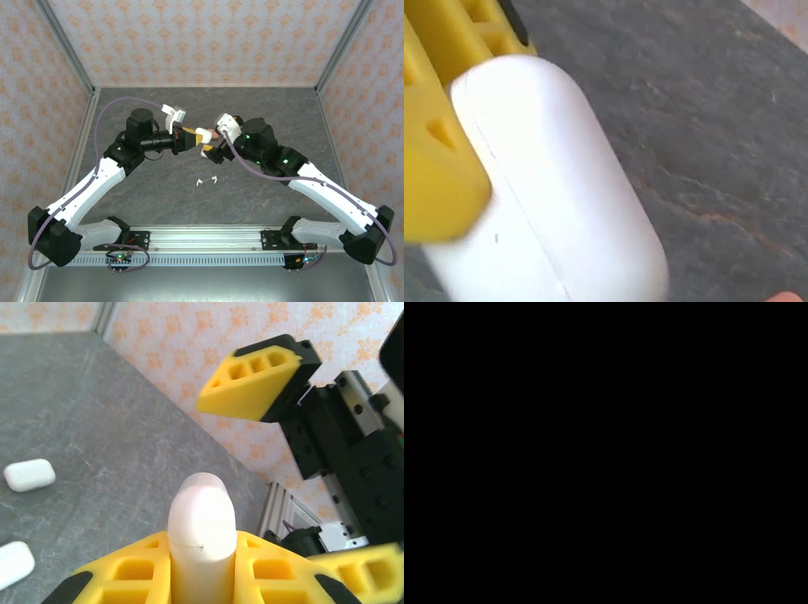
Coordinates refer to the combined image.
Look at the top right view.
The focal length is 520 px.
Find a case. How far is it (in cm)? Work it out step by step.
Location: (554, 219)
Endpoints: (430, 265), (621, 167)
Apparent size = √((621 − 430)² + (265 − 167)²) = 215 px
Actual size ≈ 4.2 cm
Distance from the camera = focal length × actual size / apparent size = 520 × 4.2 / 215 = 10.2 cm
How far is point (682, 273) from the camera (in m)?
0.44
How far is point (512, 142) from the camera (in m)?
0.09
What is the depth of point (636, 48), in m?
0.61
